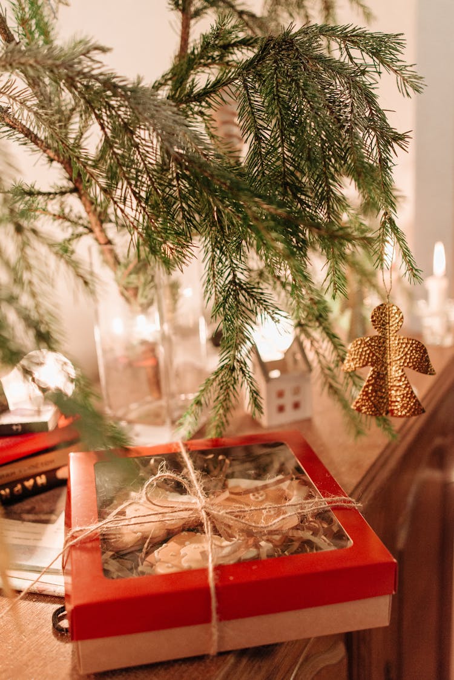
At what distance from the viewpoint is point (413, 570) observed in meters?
0.79

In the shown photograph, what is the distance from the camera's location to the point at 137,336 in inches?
32.9

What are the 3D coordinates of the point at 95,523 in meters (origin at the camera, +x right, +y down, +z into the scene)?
(-0.11, 0.15, 0.47)

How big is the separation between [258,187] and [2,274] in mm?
534

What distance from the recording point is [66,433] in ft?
2.32

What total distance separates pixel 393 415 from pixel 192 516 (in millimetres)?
246

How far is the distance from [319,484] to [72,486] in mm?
232

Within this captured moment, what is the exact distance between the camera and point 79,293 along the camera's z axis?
108cm

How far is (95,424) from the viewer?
1.41ft

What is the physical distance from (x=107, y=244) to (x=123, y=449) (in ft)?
1.05

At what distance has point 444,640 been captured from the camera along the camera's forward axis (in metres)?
0.91

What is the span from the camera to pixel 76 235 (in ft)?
2.40

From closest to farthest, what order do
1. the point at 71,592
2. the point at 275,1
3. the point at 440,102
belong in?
the point at 71,592, the point at 275,1, the point at 440,102

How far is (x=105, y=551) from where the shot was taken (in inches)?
17.6

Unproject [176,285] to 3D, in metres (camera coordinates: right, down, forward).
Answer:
(-0.08, -0.09, 0.87)

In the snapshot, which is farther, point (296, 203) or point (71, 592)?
point (296, 203)

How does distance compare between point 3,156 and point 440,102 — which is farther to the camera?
point 440,102

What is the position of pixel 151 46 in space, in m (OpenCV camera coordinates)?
(-0.15, -0.58, 1.10)

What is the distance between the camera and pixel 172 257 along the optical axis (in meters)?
0.54

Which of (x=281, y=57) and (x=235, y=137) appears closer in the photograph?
(x=281, y=57)

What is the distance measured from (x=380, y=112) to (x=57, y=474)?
54 cm

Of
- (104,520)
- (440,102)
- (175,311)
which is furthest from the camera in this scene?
(440,102)

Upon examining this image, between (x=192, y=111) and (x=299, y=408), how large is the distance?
1.53 ft
